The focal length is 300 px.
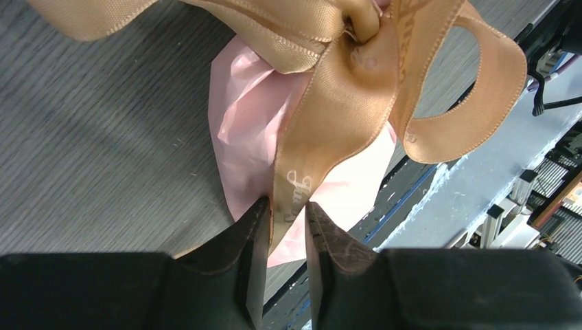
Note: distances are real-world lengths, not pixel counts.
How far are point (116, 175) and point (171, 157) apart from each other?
0.03m

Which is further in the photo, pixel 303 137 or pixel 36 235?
pixel 36 235

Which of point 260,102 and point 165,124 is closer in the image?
point 260,102

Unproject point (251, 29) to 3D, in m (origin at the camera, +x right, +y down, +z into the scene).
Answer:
(-0.012, -0.040, 0.088)

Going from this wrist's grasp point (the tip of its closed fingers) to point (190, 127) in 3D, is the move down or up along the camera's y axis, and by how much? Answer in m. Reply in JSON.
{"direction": "up", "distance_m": 0.037}

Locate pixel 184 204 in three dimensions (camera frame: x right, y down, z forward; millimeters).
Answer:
(-60, 22, 167)

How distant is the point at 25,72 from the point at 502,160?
24.85 inches

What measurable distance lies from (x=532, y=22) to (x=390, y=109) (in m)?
0.32

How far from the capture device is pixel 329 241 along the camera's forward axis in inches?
3.44

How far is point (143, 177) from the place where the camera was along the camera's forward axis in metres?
0.14

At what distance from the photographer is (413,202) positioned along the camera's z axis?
1.207ft

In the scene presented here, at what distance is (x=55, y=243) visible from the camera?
136mm

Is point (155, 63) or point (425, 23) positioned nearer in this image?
point (425, 23)

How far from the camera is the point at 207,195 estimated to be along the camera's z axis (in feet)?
0.57

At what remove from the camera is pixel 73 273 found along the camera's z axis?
0.03 m

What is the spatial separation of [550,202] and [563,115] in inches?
64.68

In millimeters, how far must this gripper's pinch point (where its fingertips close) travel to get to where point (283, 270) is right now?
153

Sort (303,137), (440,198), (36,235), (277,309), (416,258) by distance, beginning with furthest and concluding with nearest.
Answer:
(440,198)
(277,309)
(36,235)
(303,137)
(416,258)

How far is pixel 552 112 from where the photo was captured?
548mm

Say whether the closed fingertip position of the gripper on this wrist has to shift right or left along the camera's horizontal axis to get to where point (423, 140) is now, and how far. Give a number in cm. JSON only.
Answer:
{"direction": "right", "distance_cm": 5.6}

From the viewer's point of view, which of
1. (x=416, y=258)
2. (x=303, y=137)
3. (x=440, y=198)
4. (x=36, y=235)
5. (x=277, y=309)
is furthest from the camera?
(x=440, y=198)

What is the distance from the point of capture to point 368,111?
0.09 meters

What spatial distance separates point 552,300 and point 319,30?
77 millimetres

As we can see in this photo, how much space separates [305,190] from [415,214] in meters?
0.33

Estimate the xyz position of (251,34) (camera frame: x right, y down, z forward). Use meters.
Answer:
(-0.012, -0.039, 0.089)

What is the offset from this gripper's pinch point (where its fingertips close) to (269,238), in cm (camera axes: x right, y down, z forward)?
(-0.7, 1.5, -1.3)

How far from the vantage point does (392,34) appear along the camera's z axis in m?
0.09
